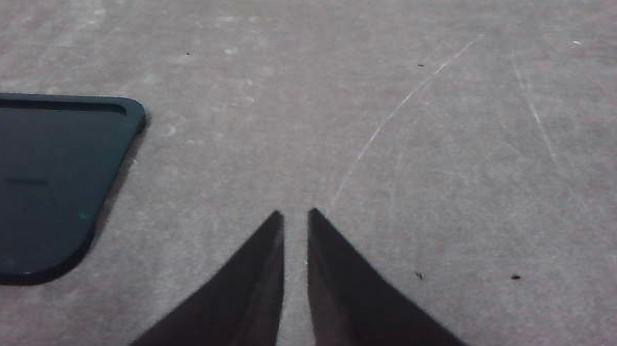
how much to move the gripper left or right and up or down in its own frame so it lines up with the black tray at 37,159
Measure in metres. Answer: Left: 0.166 m, down: 0.066 m
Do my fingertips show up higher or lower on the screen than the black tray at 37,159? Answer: Lower
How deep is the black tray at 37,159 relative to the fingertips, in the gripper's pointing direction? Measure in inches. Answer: Approx. 6.7 in
